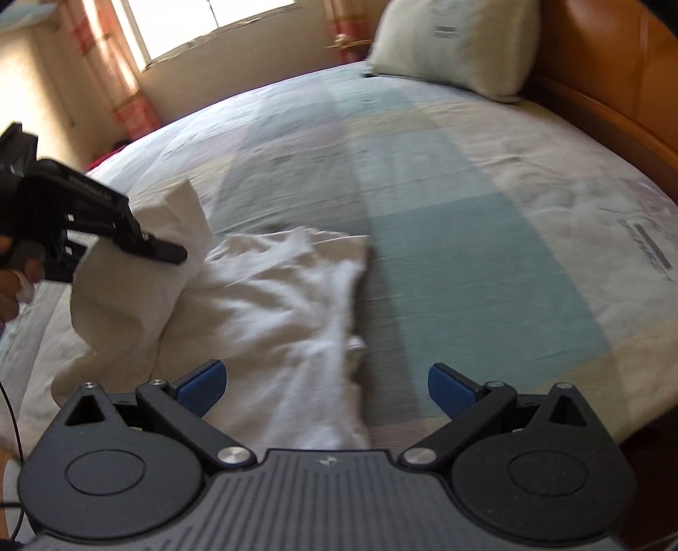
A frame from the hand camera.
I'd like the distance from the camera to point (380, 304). Approximately 27.4 centimeters
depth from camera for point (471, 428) Approximately 6.2 centimeters
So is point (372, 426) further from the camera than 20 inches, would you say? No
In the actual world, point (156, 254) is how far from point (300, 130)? Approximately 53.6 centimeters
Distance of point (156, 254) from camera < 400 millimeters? Yes
